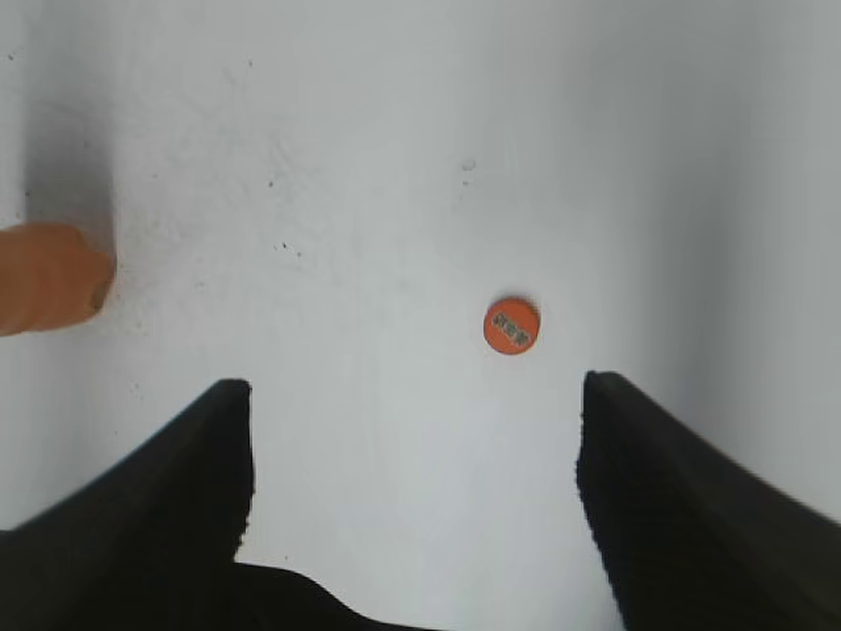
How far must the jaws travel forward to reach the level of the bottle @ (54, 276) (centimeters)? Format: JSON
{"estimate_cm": 21.8}
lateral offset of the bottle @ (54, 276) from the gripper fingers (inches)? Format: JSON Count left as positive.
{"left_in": 7.3}
